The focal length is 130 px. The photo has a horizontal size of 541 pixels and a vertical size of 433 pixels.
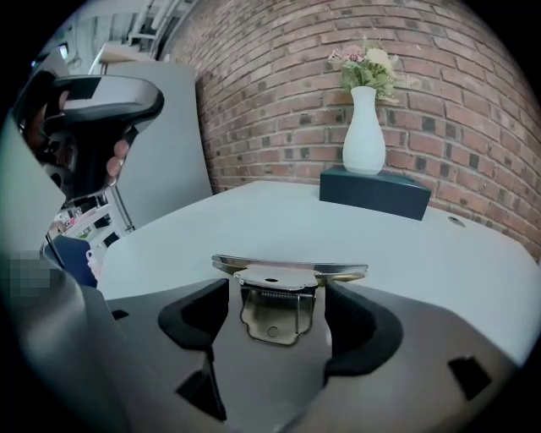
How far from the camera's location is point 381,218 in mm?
215

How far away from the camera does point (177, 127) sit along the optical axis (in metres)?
0.522

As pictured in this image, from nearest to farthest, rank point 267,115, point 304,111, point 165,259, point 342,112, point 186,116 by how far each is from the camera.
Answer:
point 165,259, point 342,112, point 304,111, point 267,115, point 186,116

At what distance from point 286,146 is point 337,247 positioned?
1.424 ft

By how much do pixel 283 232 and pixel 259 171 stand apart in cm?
46.4

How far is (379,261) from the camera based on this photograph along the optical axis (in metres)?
0.134

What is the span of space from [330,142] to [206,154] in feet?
2.688

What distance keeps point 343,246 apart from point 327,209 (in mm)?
122

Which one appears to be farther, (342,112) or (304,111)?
(304,111)

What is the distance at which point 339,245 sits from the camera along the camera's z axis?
17.2 centimetres

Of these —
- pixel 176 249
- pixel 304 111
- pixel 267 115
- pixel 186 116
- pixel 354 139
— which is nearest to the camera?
pixel 176 249

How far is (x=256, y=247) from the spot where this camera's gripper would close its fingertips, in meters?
0.084

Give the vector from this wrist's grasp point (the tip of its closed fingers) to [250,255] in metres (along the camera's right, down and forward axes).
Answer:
(-0.026, 0.002, 0.068)

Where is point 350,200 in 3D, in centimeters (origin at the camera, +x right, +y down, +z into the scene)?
(17.5, -3.7, 26.8)

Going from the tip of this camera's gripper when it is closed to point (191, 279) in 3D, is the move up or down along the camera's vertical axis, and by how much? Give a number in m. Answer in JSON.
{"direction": "down", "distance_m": 0.029}

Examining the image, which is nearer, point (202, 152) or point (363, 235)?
point (363, 235)

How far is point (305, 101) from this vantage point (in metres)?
0.344

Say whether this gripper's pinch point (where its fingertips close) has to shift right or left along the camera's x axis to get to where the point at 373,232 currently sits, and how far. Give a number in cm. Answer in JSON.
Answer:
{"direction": "right", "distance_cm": 17.3}

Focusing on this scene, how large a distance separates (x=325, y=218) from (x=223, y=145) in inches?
28.10

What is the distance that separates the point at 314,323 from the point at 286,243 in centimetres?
11.4

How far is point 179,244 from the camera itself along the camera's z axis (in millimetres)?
206

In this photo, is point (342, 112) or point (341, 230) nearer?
point (341, 230)

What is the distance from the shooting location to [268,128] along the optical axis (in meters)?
0.467

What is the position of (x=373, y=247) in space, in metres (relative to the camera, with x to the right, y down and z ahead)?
(0.144, 0.044, 0.157)

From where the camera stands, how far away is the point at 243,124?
1.730ft

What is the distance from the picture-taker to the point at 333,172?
292 millimetres

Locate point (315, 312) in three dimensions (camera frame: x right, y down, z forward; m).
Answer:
(0.043, 0.099, 0.112)
